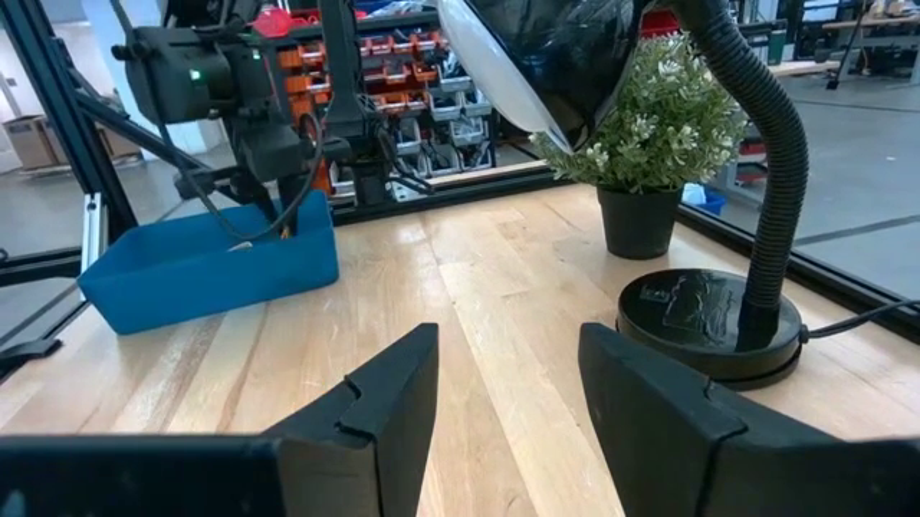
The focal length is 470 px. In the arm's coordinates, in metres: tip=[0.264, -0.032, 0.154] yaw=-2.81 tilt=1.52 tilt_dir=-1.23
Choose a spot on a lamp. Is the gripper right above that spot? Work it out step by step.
Lamp: at (544, 49)
Where the gripper would land: below the picture
Offset right in the picture ≈ 0.036 m
Offset up in the picture ≈ 0.146 m
Picture right, in the arm's axes = (cos(yaw), sin(yaw)) = (cos(-2.81), sin(-2.81)) = (-0.946, -0.326)
Picture up, in the arm's axes = (-sin(yaw), cos(yaw)) = (0.326, -0.946)
Move = offset right × picture right + offset up × picture up = 0.036 × (-0.946, -0.326) + 0.146 × (0.326, -0.946) = (0.014, -0.150) m
New position = tip + move = (0.264, -0.032) + (0.014, -0.150) = (0.278, -0.182) m
Length of the move = √(0.014² + (-0.150)²) = 0.151 m
Lined up (within 0.02 m)? 0.151 ≥ 0.02, so no
